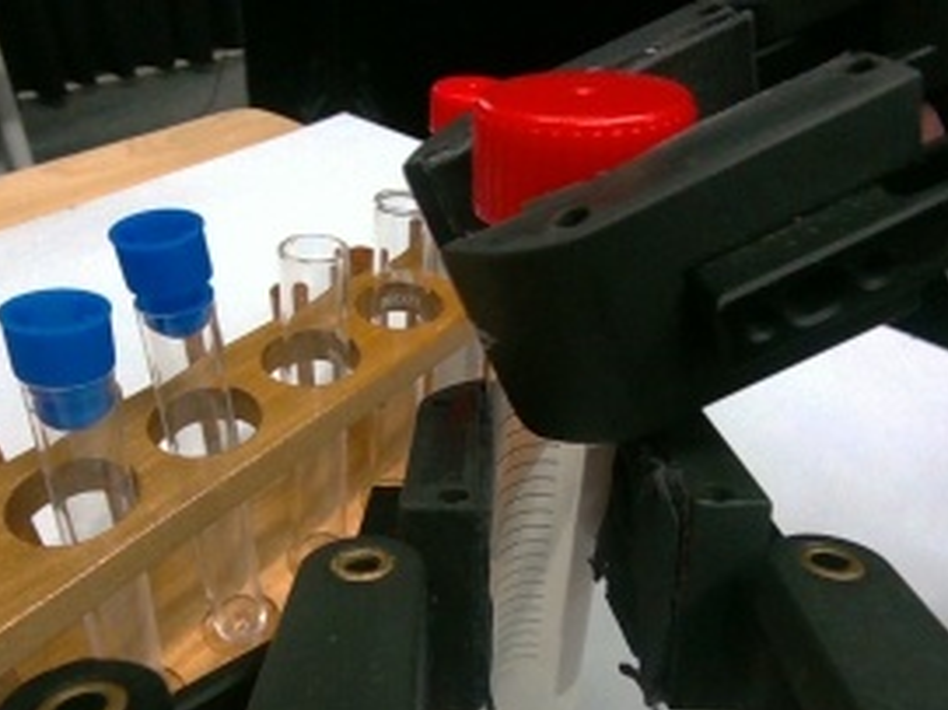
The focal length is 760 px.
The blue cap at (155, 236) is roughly 0.6 inches across.
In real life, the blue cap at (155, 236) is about 0.9 inches long.
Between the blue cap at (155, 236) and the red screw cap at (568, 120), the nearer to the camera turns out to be the red screw cap.
